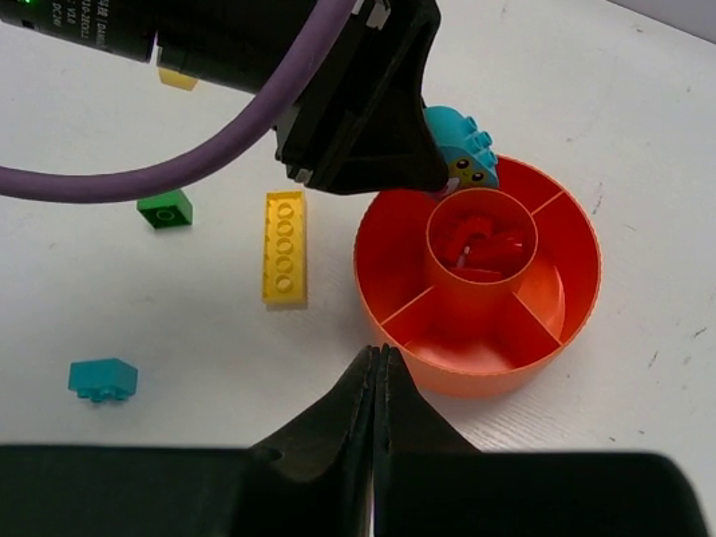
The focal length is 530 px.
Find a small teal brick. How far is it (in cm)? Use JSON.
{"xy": [101, 380], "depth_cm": 35.3}
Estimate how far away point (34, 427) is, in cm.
37.3
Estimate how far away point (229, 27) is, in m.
0.189
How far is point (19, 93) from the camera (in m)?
0.489
